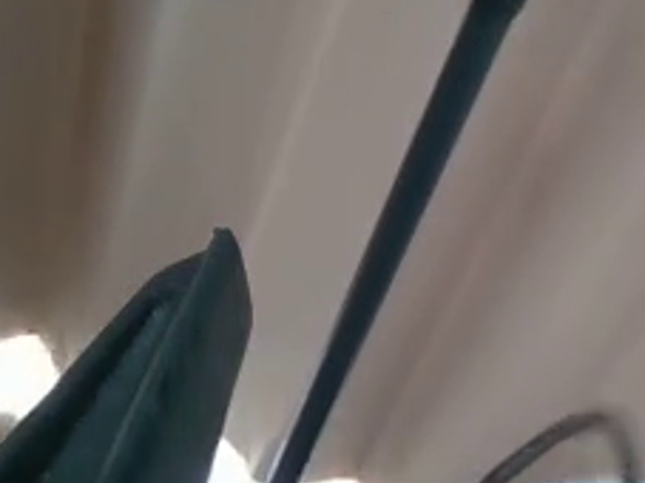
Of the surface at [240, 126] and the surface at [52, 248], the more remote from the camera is the surface at [52, 248].
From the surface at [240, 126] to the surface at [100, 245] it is 202mm.
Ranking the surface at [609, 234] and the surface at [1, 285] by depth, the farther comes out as the surface at [1, 285].
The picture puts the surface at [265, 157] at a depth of 805mm.
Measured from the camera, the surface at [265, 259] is 870mm away.
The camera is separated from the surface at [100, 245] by 907mm.
